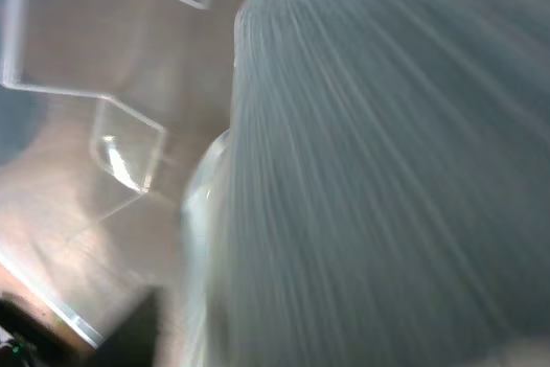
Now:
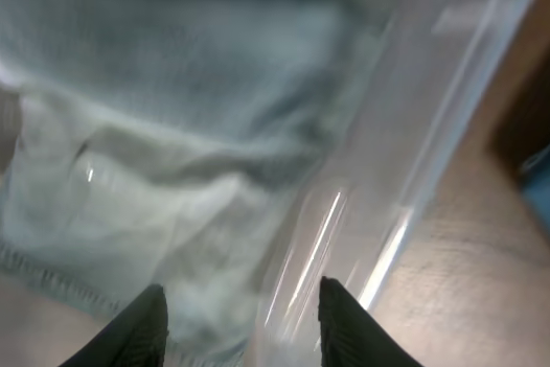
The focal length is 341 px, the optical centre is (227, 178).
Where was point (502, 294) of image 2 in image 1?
out of view
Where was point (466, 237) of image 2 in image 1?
out of view
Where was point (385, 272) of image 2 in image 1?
out of view
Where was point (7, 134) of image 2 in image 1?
[225, 114]
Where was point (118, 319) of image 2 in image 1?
on the gripper
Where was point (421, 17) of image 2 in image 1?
out of view
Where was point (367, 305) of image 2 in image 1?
out of view
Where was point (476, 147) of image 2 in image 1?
out of view
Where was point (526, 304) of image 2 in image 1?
out of view
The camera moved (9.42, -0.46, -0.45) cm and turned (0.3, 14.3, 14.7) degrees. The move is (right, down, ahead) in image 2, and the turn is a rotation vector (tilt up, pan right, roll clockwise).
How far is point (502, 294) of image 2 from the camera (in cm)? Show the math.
In image 1: out of view, so can't triangulate
Depth ≈ 24.7 cm
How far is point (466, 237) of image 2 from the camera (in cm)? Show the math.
In image 1: out of view, so can't triangulate
Depth ≈ 23.9 cm
